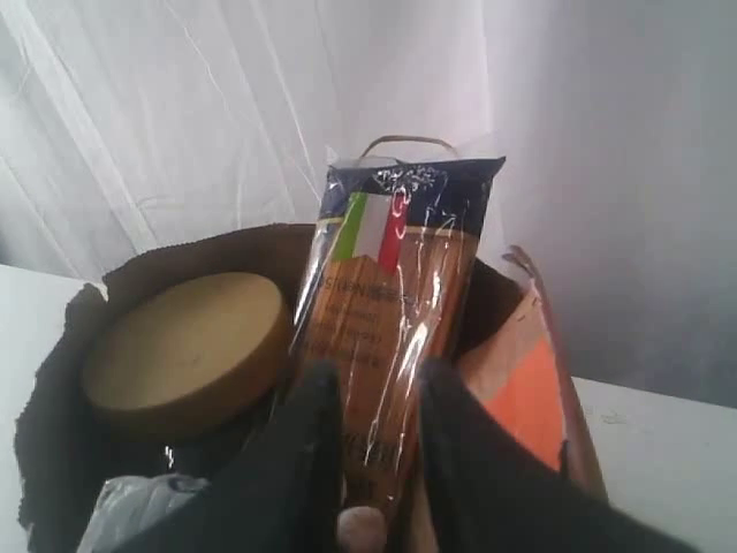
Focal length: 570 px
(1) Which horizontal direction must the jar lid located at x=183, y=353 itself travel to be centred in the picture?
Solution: right
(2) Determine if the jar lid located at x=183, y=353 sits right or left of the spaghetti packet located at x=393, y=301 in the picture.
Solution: left
